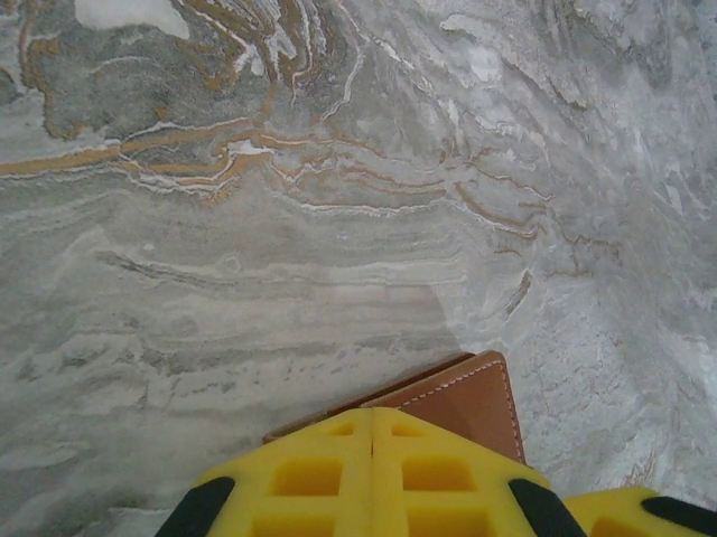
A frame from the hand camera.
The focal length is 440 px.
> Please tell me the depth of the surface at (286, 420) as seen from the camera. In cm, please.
Around 9.9 centimeters.
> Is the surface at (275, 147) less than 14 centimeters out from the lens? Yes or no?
yes
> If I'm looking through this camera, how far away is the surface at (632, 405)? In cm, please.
22.2 centimeters or so.
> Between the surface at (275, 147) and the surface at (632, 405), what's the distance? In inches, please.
It comes to 8.7 inches.
